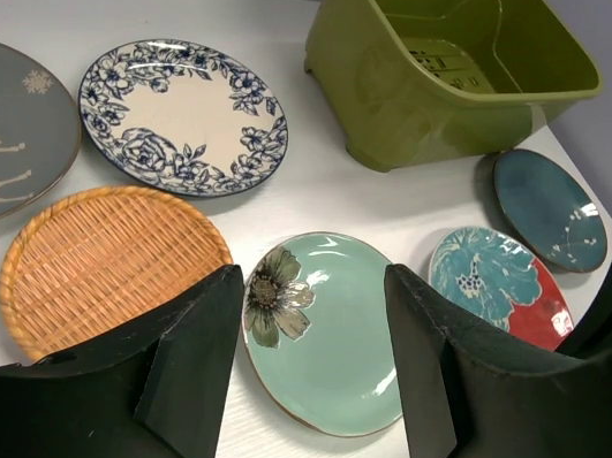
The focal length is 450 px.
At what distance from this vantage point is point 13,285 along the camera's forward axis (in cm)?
34.4

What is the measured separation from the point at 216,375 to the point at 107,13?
1.814 feet

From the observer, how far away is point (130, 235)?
1.321ft

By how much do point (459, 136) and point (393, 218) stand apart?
0.13m

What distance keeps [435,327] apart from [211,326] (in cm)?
5.4

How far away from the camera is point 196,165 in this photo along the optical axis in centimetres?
47.0

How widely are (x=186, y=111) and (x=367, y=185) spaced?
0.751 feet

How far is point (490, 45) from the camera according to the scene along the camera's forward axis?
2.418 ft

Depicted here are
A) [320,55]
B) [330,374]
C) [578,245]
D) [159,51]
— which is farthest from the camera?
[578,245]

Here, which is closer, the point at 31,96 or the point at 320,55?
the point at 31,96

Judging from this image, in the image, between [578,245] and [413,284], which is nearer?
[413,284]

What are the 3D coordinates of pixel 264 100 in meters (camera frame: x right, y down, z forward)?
(-0.049, -0.153, 0.539)

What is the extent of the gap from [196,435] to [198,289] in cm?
3.5

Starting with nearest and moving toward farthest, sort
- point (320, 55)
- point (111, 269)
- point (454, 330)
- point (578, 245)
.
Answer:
point (454, 330) → point (111, 269) → point (320, 55) → point (578, 245)

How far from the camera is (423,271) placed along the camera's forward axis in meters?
0.53

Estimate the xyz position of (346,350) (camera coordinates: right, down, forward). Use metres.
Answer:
(0.040, 0.118, 0.440)

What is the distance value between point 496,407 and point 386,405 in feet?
1.33

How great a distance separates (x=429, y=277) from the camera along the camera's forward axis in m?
0.50

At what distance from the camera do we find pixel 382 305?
18.96 inches

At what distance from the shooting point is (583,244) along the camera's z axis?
0.64 m

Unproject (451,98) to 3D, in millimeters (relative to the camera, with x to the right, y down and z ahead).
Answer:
(144, -129, 436)

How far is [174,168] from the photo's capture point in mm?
458
